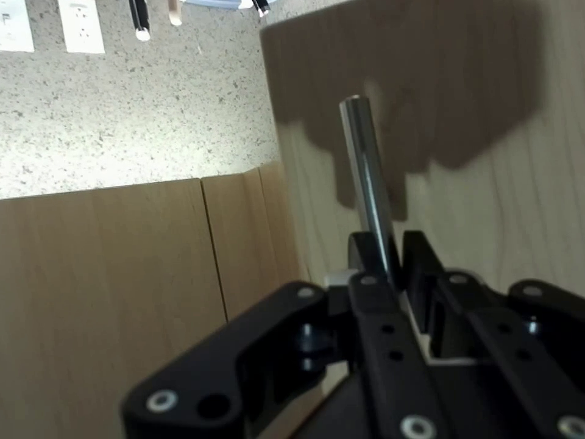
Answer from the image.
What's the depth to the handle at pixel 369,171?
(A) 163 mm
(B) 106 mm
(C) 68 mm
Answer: (A) 163 mm
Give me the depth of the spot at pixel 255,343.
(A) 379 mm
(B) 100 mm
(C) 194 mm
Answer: (B) 100 mm
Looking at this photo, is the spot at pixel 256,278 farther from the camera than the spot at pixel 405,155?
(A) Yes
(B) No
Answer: (A) Yes
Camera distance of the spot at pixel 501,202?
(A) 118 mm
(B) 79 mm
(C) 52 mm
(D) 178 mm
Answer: (D) 178 mm
